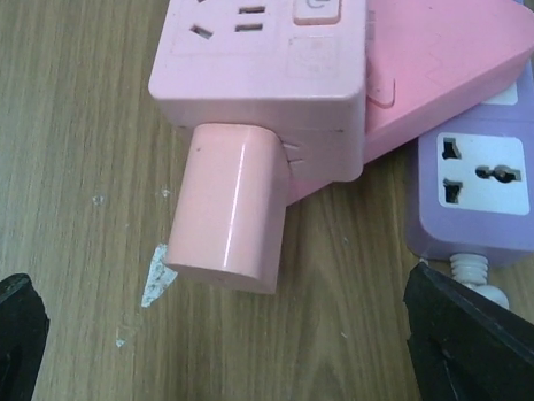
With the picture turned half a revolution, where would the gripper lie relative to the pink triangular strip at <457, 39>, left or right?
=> right
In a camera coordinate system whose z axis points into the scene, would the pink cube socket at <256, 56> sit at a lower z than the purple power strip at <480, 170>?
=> yes
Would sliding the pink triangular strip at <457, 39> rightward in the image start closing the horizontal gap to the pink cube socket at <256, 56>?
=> no
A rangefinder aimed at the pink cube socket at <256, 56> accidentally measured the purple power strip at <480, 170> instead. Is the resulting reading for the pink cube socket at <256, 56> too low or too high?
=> too high
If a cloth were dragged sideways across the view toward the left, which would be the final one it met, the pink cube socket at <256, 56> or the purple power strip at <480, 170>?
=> the pink cube socket
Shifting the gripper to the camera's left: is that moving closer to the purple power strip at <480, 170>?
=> no
